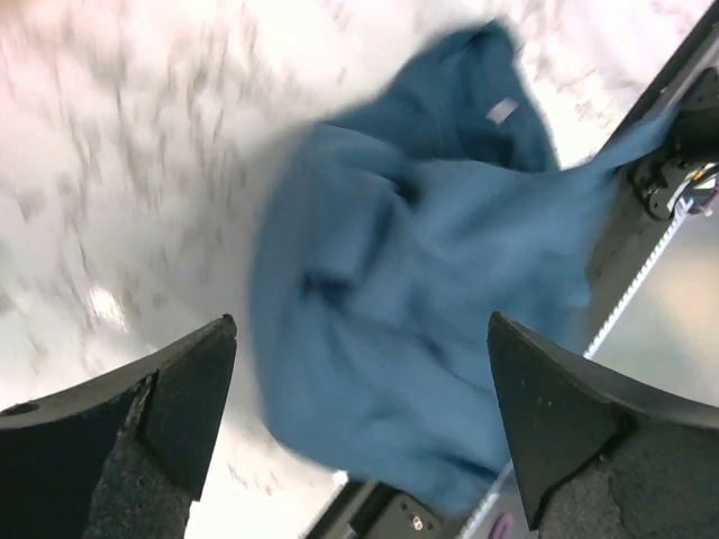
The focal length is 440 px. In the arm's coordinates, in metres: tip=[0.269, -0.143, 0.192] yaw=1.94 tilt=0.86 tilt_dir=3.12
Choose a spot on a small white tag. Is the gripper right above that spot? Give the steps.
Small white tag: at (506, 107)
Spot straight below the gripper: (258, 274)
Offset right in the image ≈ 0.223 m
Offset up in the image ≈ 0.140 m
Image right, in the arm's axes = (cos(yaw), sin(yaw)) = (cos(1.94), sin(1.94)) = (-0.361, 0.933)
Image up, in the arm's axes = (-sin(yaw), cos(yaw)) = (-0.933, -0.361)
Move = offset right × image right + offset up × image up = 0.223 × (-0.361, 0.933) + 0.140 × (-0.933, -0.361) = (-0.211, 0.158) m
New position = tip + move = (0.269, -0.143) + (-0.211, 0.158) = (0.058, 0.015) m
Distance to move = √((-0.211)² + 0.158²) = 0.264 m
Lined up (within 0.02 m)? 0.264 ≥ 0.02, so no
